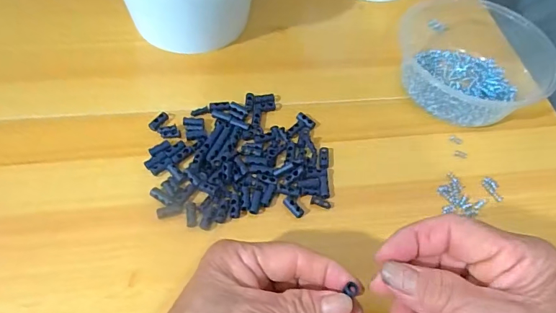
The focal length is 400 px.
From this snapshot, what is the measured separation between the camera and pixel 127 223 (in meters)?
0.295

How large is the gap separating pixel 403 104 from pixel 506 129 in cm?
9.7

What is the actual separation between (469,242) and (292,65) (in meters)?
0.259

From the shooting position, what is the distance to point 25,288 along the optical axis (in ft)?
0.859

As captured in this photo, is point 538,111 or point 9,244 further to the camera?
point 538,111

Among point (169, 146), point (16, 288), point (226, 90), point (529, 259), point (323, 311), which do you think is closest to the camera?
point (529, 259)

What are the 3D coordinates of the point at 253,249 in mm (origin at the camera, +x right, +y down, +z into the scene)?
(-14, 53, 232)

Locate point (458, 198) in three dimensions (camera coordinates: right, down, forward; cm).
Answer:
(14.8, 3.5, 33.0)

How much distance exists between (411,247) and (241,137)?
18.0 centimetres

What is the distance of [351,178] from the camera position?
339 millimetres

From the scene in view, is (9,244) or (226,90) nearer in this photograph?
(9,244)

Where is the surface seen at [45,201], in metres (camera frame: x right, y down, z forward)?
(-0.170, 0.033, 0.294)

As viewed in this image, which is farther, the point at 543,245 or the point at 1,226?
the point at 1,226

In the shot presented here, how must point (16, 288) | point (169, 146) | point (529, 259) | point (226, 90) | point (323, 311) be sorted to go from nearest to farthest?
point (529, 259)
point (323, 311)
point (16, 288)
point (169, 146)
point (226, 90)

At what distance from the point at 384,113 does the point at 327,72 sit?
73 millimetres

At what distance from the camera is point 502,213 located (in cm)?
32.7

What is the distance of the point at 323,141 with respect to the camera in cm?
35.5

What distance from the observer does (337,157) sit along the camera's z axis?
1.141ft

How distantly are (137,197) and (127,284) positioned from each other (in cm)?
6.4

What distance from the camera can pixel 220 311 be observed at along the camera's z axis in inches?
8.10

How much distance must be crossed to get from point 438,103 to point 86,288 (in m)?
0.326

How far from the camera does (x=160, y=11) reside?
1.228 feet

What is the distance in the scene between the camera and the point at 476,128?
368 mm
